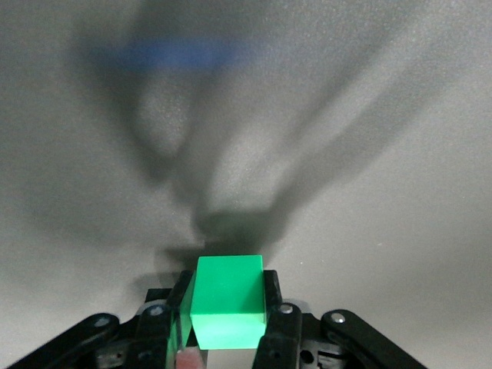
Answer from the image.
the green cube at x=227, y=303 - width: 3.2 cm
